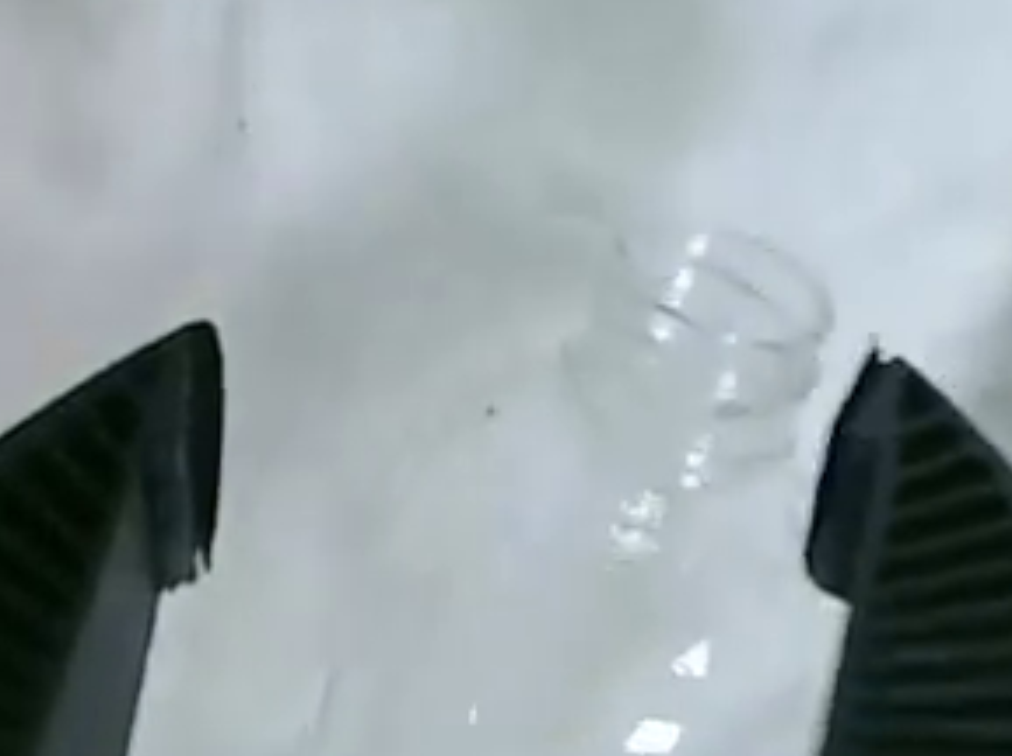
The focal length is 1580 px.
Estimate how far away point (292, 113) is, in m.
0.135
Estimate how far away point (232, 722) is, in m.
0.176
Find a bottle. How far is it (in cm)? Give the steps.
Pixel: (593, 568)
Edge pixels: (369, 598), (709, 729)
Size in the image = √((709 − 369)² + (729 − 598)²) = 364 px
Actual size ≈ 4.0 cm
Distance = focal length × actual size ÷ size in the image = 1580 × 4.0 ÷ 364 = 17.4 cm
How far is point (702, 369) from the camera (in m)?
0.148
